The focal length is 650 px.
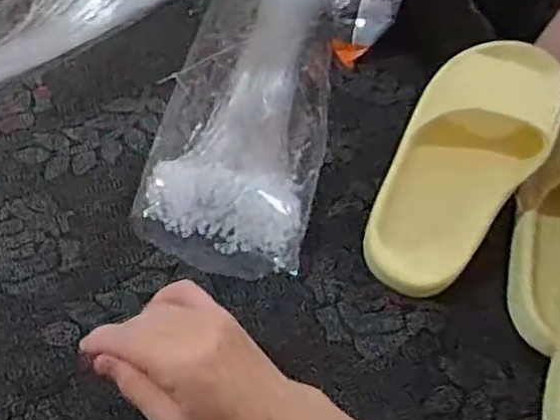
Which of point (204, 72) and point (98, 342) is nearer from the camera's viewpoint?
point (98, 342)

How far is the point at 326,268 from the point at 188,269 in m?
0.110

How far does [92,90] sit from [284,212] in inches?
8.96

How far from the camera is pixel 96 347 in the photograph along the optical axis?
14.83 inches

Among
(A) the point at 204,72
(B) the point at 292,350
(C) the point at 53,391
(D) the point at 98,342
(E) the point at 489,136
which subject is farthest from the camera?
(A) the point at 204,72

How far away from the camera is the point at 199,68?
618 mm

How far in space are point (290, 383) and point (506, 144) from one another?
268mm

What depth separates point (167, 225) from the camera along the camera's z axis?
512 millimetres

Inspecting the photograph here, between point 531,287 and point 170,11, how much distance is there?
433mm

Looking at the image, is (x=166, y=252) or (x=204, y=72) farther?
(x=204, y=72)

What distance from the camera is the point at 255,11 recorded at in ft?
2.205

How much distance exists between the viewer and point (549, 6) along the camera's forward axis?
0.629 meters

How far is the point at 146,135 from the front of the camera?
22.29 inches

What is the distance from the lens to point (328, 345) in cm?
49.0

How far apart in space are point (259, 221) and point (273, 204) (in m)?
0.017

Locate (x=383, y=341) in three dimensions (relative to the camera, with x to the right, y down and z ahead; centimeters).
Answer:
(7.3, 9.5, 49.5)

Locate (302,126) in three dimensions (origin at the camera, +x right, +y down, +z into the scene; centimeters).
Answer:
(1.8, -7.8, 59.9)

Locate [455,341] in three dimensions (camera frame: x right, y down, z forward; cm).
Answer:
(12.6, 9.5, 50.3)

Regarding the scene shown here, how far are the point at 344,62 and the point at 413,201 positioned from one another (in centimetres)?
20.9

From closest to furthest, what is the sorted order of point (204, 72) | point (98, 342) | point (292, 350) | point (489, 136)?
1. point (98, 342)
2. point (292, 350)
3. point (489, 136)
4. point (204, 72)

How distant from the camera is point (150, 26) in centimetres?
65.4

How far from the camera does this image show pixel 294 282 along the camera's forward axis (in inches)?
20.02

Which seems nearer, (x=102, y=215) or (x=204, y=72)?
(x=102, y=215)
